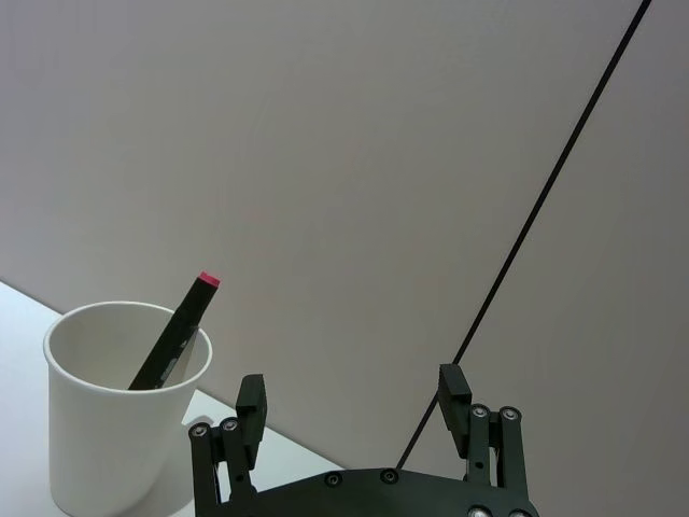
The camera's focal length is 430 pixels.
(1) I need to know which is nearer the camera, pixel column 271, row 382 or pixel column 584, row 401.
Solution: Pixel column 584, row 401.
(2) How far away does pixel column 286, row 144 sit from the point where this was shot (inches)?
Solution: 12.0 inches.
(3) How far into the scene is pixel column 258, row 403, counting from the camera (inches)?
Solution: 6.0 inches.
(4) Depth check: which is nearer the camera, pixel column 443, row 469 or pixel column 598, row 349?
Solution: Pixel column 598, row 349.
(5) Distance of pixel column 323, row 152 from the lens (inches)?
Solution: 11.7 inches.
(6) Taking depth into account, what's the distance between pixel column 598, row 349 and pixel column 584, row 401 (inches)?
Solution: 1.5 inches.
